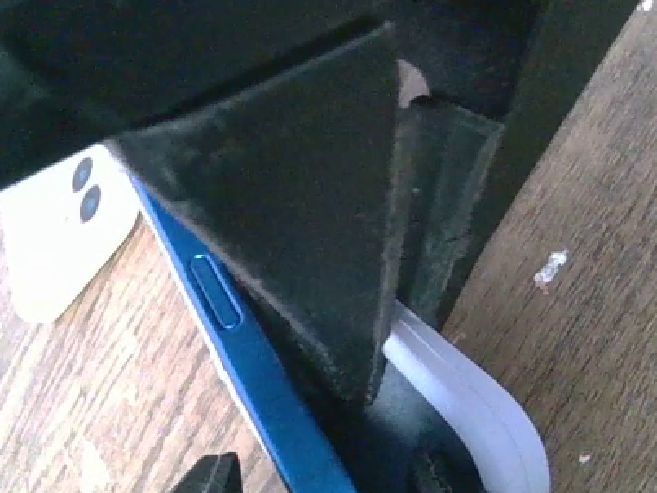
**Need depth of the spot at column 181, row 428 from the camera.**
about 19.5 centimetres

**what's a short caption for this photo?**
close-up of a blue-edged device and dark parts

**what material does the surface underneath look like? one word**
wood

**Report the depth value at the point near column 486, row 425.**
about 7.9 centimetres

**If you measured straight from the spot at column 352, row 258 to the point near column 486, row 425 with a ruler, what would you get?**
about 3.2 centimetres

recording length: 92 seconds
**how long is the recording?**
92 seconds

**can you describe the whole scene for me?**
a close-up shows a shiny blue edge with a long button on it, next to some big dark angular parts. there's a pale rounded piece with two dark circles on the left and a curved white piece at the lower right. it's all over a brown wood-grain surface with a few pale specks.

